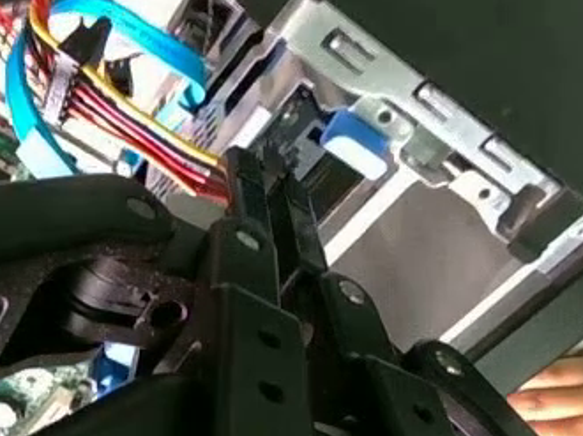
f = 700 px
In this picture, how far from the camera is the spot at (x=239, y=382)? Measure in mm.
82 millimetres
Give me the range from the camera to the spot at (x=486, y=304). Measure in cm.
19.8 centimetres
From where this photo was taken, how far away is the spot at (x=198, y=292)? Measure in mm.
111 millimetres
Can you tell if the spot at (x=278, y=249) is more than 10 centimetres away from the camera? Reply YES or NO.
YES
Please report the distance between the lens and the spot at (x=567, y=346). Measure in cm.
19.9 centimetres
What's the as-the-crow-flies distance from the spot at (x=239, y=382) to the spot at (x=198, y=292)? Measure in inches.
1.2 inches
